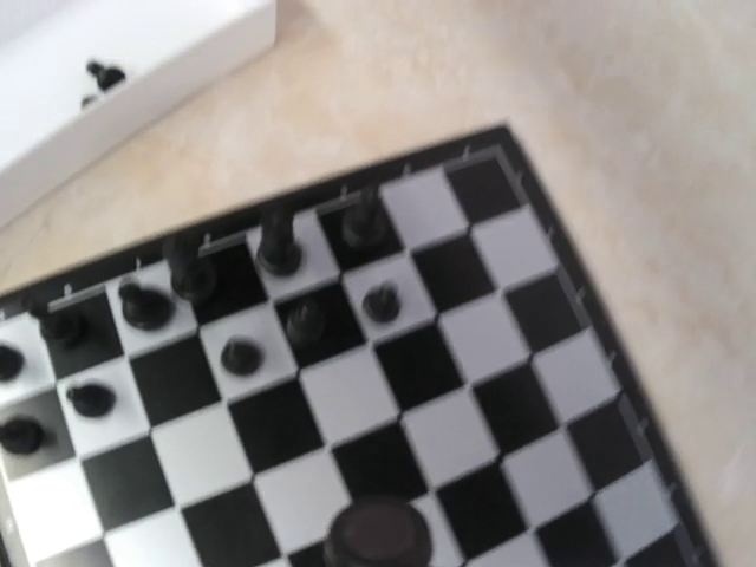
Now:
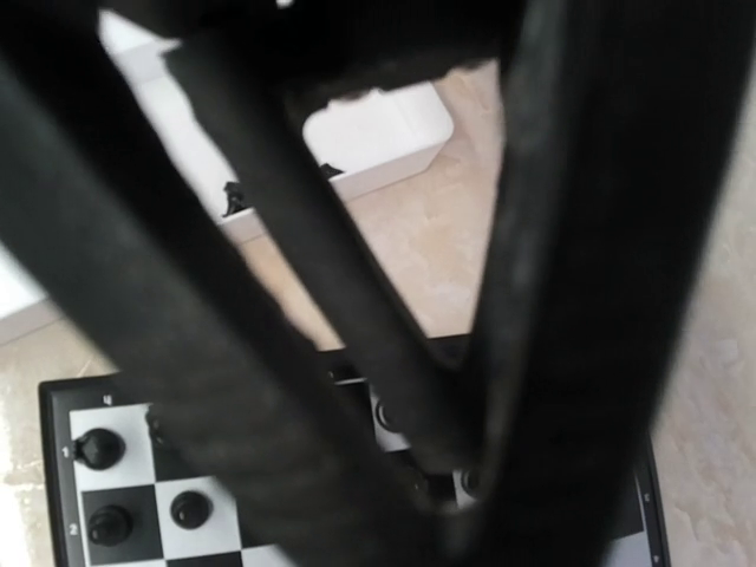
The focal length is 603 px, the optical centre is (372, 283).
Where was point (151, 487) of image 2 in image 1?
[53, 387]
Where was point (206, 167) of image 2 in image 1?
[65, 97]
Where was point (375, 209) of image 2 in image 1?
[231, 92]
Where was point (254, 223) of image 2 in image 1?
[110, 124]
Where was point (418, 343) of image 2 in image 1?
moved
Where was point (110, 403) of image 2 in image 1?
[3, 317]
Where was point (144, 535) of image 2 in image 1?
[54, 437]
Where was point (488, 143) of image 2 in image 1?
[333, 11]
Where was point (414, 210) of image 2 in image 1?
[270, 84]
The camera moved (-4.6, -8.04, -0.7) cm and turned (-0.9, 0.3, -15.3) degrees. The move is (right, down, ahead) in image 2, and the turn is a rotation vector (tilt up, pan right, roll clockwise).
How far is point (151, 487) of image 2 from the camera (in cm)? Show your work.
Same point in image 1: (53, 387)
Lens distortion: too large to triangulate
Depth by eye ≈ 23.2 cm
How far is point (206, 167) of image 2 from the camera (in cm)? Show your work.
Same point in image 1: (65, 97)
Lens distortion: too large to triangulate
Depth by eye ≈ 28.4 cm
